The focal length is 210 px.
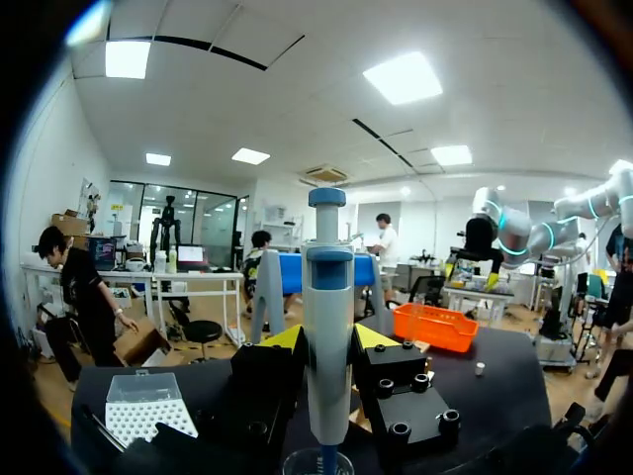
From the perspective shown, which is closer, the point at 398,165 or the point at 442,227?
the point at 398,165

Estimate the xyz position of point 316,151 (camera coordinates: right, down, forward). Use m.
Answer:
(-0.165, -1.623, 3.297)

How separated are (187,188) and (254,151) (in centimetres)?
281.1

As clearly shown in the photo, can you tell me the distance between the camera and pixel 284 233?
5155 millimetres

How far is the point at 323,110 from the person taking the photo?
83.37 inches

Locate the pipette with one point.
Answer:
[326, 328]

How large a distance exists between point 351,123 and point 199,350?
3079mm

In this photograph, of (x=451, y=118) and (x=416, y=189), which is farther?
(x=416, y=189)

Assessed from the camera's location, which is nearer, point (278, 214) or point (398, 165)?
point (398, 165)

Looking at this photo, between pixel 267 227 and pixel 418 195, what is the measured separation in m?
3.780

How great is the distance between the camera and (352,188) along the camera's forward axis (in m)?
4.842

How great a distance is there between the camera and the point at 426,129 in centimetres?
217.3

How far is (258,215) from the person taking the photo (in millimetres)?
4759

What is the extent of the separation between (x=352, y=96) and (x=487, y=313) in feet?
11.436

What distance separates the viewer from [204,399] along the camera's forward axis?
25.2 cm

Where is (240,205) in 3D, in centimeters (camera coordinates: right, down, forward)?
(-248.5, -122.9, 564.5)

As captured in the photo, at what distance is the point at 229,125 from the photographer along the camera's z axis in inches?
93.92

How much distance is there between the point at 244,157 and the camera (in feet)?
11.394

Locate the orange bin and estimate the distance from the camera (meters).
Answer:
(435, 328), 0.539 meters
